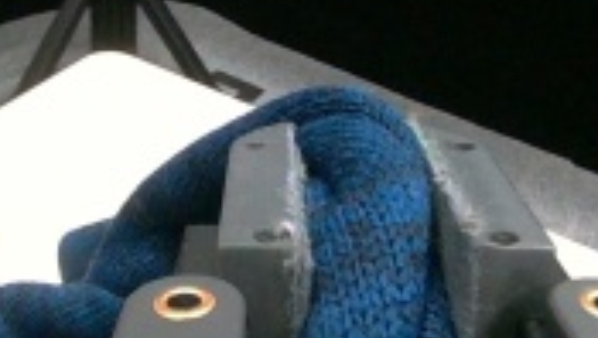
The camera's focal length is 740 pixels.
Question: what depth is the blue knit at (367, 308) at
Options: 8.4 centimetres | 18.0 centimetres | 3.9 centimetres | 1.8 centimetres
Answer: 8.4 centimetres

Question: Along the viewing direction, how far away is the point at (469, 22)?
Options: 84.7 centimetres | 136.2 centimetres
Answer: 136.2 centimetres

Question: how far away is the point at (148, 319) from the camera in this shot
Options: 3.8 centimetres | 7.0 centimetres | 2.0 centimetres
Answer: 7.0 centimetres

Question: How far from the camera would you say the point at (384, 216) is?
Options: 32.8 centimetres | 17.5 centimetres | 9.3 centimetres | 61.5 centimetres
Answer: 9.3 centimetres

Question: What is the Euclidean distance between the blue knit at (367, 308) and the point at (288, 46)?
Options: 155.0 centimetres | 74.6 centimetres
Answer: 155.0 centimetres

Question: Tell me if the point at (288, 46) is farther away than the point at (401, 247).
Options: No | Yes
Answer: Yes

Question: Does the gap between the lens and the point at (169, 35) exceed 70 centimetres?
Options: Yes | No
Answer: Yes

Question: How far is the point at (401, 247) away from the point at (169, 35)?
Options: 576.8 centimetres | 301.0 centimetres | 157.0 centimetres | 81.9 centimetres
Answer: 157.0 centimetres

